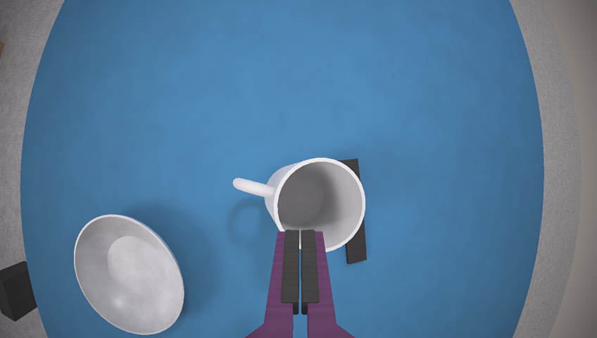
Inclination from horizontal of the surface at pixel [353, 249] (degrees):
0
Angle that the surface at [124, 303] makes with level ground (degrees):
39
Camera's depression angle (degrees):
78
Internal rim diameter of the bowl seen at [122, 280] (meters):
0.155
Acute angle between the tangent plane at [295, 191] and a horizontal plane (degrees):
0
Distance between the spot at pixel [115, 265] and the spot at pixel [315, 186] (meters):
0.296
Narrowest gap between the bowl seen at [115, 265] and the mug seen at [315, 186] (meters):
0.106
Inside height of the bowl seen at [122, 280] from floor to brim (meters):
0.039
